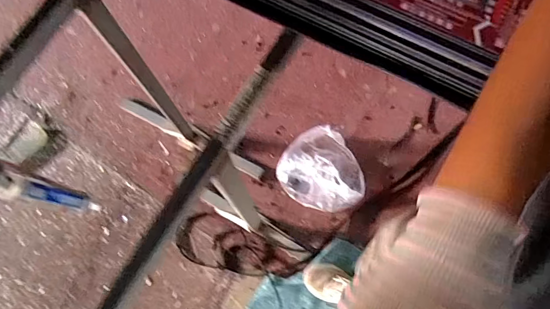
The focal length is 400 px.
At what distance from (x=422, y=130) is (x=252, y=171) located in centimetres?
64.2

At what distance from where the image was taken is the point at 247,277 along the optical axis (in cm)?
134.0

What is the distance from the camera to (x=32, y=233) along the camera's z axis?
1.400m

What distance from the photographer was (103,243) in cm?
138.6

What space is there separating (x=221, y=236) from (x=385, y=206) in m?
0.577

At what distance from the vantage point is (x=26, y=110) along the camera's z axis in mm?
1551

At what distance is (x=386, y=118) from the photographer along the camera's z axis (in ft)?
4.901

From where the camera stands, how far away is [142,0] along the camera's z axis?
1672 mm

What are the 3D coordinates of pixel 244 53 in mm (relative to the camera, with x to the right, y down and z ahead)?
(-124, -406, 1610)

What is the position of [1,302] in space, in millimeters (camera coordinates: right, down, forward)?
(-921, 498, 1346)

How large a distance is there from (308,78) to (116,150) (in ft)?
2.510

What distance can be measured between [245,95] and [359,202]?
95.1 centimetres

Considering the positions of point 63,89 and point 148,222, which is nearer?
point 148,222

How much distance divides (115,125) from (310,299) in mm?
959

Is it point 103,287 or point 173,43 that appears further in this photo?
point 173,43

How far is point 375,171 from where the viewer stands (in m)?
1.444

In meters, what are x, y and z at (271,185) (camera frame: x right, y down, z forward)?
(-0.012, 0.110, 1.429)

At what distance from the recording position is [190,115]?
5.034 ft

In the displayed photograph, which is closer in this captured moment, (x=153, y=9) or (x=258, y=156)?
(x=258, y=156)

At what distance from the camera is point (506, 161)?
0.254m

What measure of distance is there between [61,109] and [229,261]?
0.879 m
